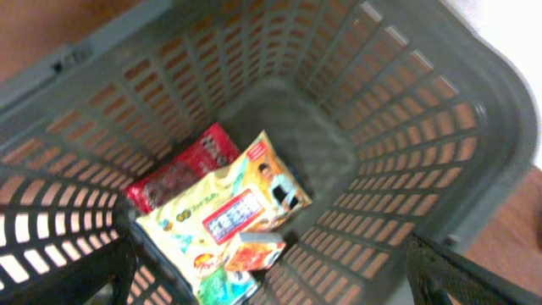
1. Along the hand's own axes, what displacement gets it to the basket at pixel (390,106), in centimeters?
The gripper should go 14.9 centimeters to the right, 2.6 centimeters down and 26.5 centimeters forward.
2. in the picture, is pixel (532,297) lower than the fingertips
Yes.
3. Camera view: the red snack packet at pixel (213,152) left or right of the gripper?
My answer: left.
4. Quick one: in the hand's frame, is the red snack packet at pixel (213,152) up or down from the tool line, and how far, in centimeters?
It's 10.9 centimeters down in the gripper's frame.
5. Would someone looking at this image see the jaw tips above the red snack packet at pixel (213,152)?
No.
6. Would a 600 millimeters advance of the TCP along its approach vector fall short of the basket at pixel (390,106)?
No
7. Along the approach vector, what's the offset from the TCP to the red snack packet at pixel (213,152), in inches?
The red snack packet at pixel (213,152): 11.9 inches.
